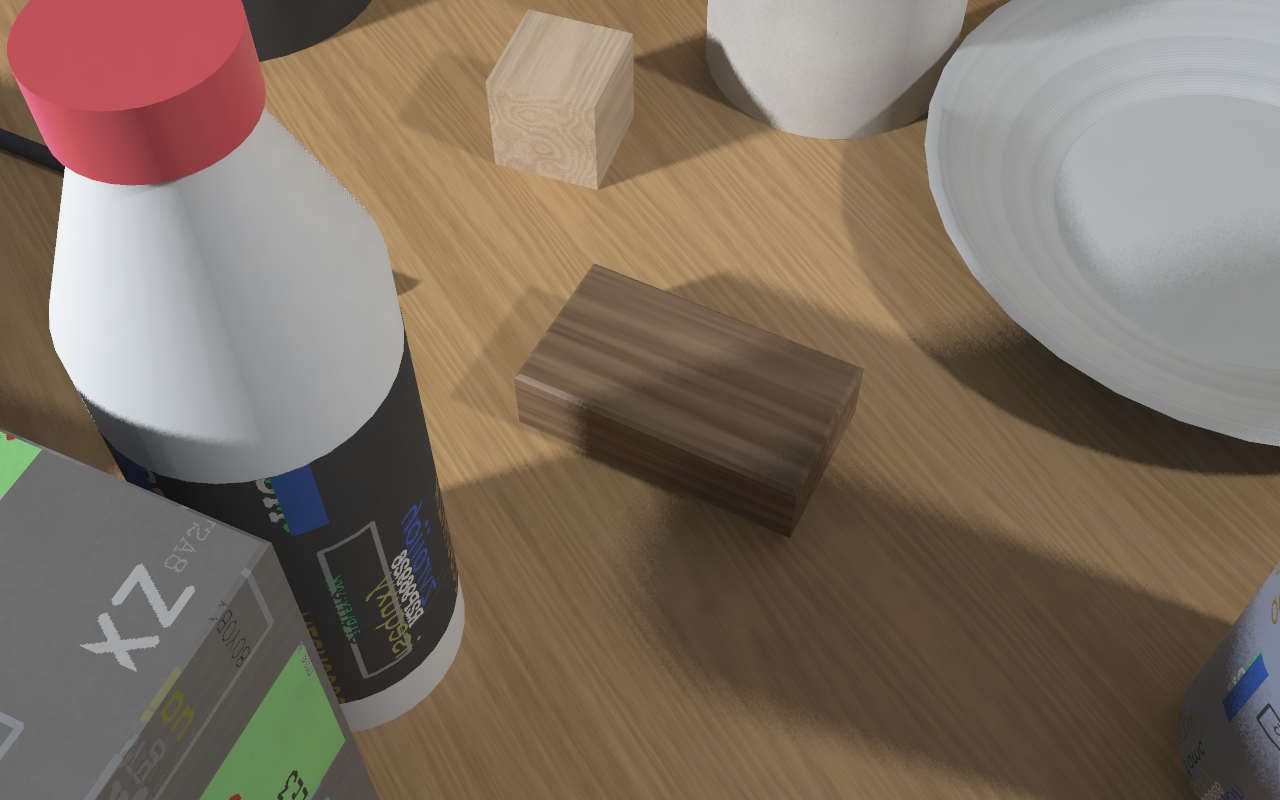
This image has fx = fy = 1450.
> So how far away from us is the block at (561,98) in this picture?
The depth is 37.7 cm.
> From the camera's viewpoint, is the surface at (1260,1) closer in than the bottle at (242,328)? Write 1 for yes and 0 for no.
0
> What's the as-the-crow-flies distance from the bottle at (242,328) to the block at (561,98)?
18.6 cm or so.
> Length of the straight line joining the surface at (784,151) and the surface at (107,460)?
Close to 19.7 cm.
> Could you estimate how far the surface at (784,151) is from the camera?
It's about 40.8 cm away.
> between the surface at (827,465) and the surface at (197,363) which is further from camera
The surface at (827,465) is the more distant one.
